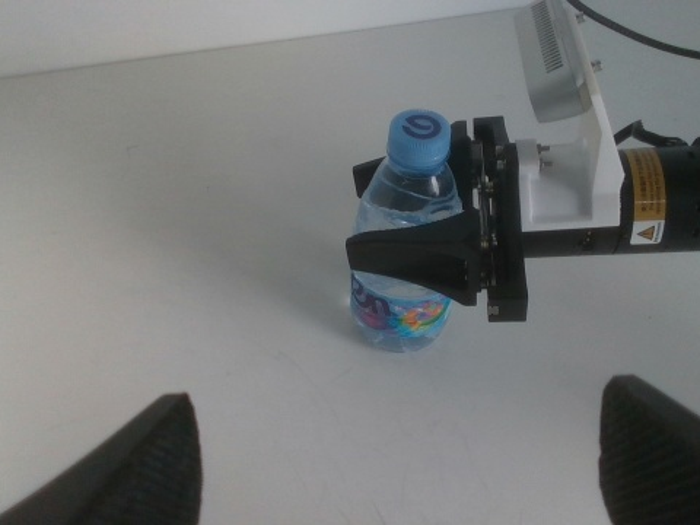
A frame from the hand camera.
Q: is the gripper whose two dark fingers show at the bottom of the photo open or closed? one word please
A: open
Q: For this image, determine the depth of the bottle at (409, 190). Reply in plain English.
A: From where the picture was taken, the bottle at (409, 190) is about 12.9in away.
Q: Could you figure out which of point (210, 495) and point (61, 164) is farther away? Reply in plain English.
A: Of the pair point (210, 495) and point (61, 164), the one farther out is point (61, 164).
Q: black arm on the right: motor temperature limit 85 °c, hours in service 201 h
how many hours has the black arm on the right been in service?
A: 201 h
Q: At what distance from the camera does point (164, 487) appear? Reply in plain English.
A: Point (164, 487) has a depth from the camera of 4.0in.
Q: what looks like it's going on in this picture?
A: a black robot gripper is holding a small plastic bottle with a blue cap, in front of the camera's own gripper.
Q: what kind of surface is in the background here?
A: it's a plain, light grey surface with a few faint marks on it.
